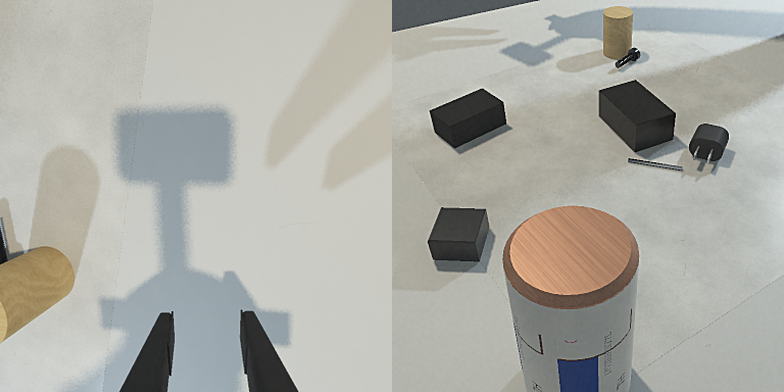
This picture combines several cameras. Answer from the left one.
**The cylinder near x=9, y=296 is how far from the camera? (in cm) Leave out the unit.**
17

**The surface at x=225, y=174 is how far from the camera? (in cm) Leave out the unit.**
18

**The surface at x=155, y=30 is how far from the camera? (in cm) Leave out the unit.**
18

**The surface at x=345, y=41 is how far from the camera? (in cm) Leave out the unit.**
16

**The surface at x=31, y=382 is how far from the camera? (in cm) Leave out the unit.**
25

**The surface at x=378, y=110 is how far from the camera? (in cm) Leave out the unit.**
16

